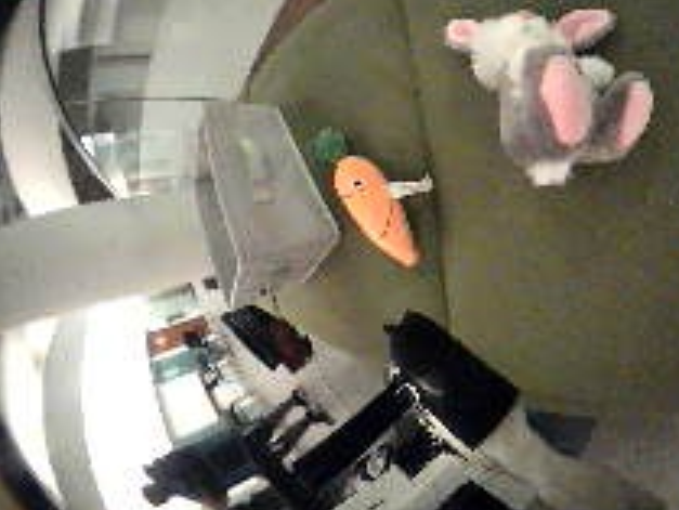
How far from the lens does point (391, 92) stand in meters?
0.28

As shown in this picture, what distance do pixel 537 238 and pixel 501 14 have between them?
250 mm

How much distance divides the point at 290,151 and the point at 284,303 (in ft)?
1.41

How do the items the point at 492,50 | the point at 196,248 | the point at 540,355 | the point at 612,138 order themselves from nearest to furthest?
1. the point at 612,138
2. the point at 492,50
3. the point at 540,355
4. the point at 196,248

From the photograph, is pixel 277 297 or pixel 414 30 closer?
pixel 414 30

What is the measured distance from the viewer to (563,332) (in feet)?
0.62

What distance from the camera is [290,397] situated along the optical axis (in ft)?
7.70

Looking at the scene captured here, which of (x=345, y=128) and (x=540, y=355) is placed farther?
(x=345, y=128)

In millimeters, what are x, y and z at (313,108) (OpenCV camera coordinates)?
(-59, -261, 405)

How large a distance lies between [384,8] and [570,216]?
37.2 cm

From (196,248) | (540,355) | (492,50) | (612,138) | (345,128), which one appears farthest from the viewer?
(196,248)

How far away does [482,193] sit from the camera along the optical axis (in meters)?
0.22

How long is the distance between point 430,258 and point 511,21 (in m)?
0.27

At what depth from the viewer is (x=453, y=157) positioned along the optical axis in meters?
0.24

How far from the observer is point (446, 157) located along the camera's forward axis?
0.24m

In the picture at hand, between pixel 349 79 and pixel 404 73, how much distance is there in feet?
0.35

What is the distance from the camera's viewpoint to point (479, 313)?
0.26 metres

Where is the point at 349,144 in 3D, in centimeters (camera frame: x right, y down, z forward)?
(0.9, -16.9, 35.7)

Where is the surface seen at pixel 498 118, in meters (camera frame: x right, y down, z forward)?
(0.154, -0.137, 0.186)

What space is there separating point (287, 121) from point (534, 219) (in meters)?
0.49

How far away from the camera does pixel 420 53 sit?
227 mm

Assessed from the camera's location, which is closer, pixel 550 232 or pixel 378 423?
pixel 550 232

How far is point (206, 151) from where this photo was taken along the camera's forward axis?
49.1 cm
